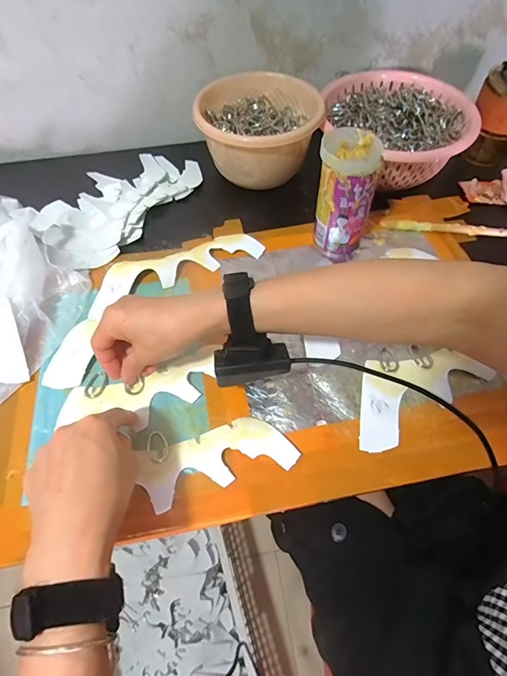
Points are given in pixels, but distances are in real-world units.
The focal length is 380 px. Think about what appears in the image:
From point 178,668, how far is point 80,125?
1010mm

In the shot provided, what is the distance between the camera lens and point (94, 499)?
253 millimetres

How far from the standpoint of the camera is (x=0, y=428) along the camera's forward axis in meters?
0.384

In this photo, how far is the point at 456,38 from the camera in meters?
0.552

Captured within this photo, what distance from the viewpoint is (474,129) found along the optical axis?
0.497 m

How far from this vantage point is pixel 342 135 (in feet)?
1.391

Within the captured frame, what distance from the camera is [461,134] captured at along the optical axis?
20.43 inches

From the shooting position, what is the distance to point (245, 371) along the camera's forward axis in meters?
0.348

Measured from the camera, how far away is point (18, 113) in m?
0.574

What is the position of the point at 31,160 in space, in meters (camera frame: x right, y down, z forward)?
(-0.361, -0.290, 0.623)

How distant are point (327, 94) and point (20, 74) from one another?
440mm

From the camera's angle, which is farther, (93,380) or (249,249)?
(249,249)

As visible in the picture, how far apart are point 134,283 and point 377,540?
0.426 meters

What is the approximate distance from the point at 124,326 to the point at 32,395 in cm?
14.8

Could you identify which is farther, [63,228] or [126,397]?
[63,228]

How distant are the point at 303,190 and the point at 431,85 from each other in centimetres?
22.9

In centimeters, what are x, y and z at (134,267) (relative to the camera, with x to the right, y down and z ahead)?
(-15.0, -8.8, 48.2)

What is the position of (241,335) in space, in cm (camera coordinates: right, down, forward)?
(-1.1, -0.2, 34.0)

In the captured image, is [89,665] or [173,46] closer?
[89,665]

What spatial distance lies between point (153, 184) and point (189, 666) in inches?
35.49

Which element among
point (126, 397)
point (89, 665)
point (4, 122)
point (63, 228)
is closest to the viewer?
point (89, 665)

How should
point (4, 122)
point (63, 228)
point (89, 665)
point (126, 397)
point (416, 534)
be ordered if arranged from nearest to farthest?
point (89, 665) < point (126, 397) < point (416, 534) < point (63, 228) < point (4, 122)

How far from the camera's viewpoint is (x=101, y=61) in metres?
0.538
